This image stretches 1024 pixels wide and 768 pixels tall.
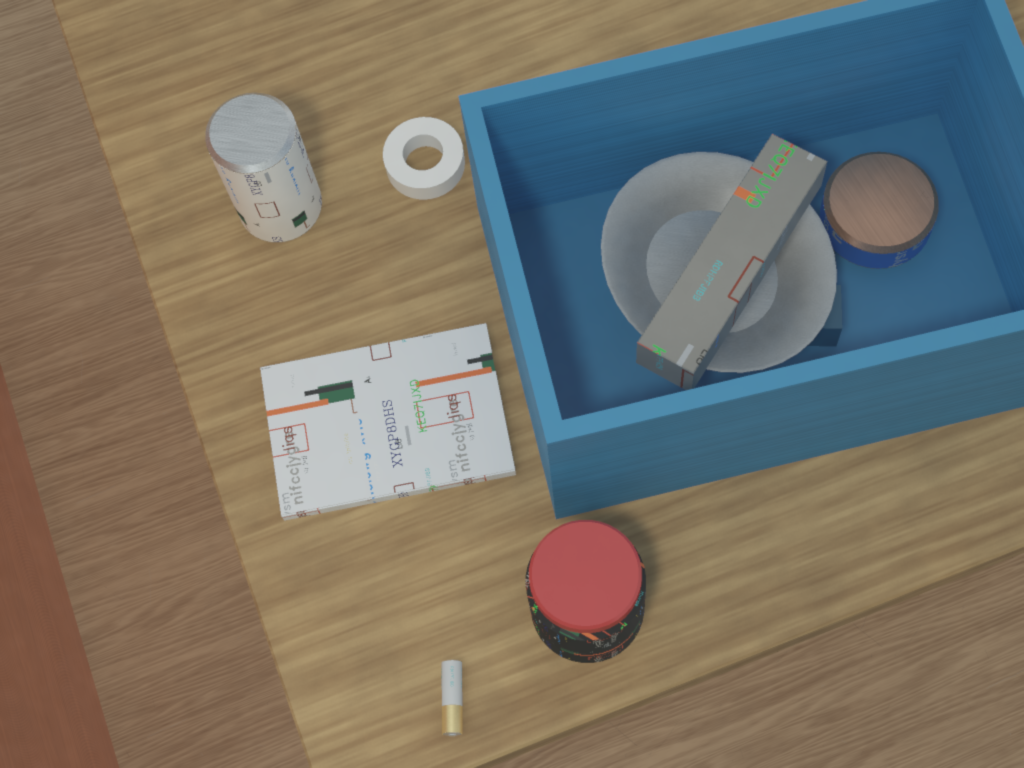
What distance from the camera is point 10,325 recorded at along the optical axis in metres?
2.013

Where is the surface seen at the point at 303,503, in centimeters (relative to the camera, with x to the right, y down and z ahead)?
(-15.2, 8.7, 121.4)

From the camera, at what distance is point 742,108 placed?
122.7cm

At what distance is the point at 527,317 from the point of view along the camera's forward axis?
42.63 inches

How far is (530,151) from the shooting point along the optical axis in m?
1.213

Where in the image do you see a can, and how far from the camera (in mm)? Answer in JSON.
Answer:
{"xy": [879, 209], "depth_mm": 1241}

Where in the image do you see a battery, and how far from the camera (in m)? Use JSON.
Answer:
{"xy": [452, 698], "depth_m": 1.153}

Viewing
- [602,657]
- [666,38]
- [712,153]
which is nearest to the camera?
[602,657]

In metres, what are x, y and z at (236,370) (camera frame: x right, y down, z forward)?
(-0.209, -0.010, 1.266)

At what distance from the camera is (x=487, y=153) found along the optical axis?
1127 mm

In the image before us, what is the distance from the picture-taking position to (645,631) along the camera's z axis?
1177 millimetres

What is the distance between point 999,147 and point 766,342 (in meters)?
0.215

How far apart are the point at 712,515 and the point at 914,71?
14.23 inches

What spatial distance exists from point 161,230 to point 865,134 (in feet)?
1.826

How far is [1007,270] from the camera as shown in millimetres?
1231

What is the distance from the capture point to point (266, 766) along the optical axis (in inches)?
71.13

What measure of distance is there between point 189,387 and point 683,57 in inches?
17.44

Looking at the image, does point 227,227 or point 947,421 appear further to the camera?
point 227,227

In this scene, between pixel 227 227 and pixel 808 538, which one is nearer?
pixel 808 538
